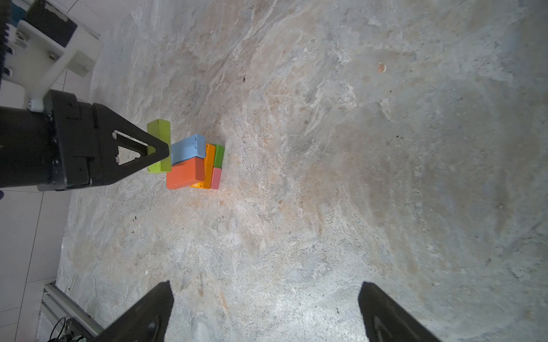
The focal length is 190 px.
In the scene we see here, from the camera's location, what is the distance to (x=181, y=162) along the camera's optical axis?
0.268m

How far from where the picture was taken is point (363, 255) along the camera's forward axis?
184mm

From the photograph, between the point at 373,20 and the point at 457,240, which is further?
the point at 373,20

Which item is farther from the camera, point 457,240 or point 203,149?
point 203,149

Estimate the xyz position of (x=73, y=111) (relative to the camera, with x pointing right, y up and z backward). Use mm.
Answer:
(-151, 54, -152)

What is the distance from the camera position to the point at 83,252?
47.7 centimetres

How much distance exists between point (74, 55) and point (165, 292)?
8.47 inches

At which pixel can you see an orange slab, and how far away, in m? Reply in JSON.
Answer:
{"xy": [210, 159], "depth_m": 0.269}

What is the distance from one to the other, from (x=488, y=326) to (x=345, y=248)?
0.104 m

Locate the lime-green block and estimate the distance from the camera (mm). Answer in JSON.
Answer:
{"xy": [159, 130], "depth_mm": 238}

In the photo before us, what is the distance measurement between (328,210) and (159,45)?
476 millimetres

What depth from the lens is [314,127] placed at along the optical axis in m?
0.223

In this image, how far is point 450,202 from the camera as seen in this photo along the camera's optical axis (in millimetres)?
158

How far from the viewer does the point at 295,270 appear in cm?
21.5

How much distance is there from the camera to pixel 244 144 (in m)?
0.271

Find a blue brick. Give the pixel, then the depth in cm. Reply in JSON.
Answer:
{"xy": [188, 149], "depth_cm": 26.1}

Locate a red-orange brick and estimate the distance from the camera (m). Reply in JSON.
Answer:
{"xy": [185, 173], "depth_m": 0.257}

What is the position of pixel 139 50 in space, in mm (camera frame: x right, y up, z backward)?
(-298, 302, -460)

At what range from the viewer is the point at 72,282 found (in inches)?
19.31

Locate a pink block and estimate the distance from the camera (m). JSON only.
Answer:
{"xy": [216, 177], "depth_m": 0.280}

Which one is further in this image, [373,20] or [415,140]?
[373,20]

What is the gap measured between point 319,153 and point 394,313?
0.166 m
